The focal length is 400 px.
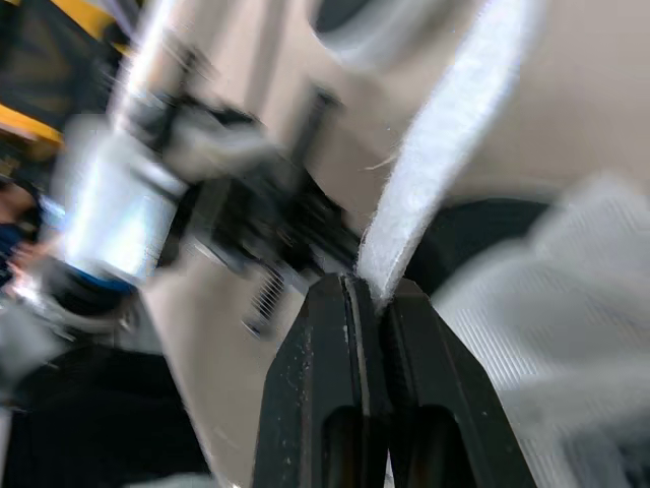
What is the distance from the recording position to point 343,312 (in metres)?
0.070

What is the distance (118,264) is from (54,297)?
0.428ft

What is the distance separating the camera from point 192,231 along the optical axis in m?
0.158

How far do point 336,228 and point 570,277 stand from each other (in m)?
0.091

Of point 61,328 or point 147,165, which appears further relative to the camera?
point 61,328

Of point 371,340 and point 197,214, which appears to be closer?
point 371,340

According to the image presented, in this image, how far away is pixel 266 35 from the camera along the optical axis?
1.288 ft

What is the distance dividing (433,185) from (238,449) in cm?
24.3

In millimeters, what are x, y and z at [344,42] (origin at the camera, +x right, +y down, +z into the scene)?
(11, -112, 215)

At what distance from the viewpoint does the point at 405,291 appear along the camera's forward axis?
7.5 centimetres

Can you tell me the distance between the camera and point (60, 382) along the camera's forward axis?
0.897 feet

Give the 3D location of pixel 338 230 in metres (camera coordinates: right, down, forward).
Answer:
(0.006, -0.008, 0.176)

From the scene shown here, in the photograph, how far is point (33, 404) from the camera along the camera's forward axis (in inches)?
10.42

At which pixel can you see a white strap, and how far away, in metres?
(438, 163), 0.070 metres

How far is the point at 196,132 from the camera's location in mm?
159

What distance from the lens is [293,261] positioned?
0.568ft

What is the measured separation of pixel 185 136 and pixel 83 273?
138 mm

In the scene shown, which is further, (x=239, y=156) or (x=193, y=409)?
(x=193, y=409)
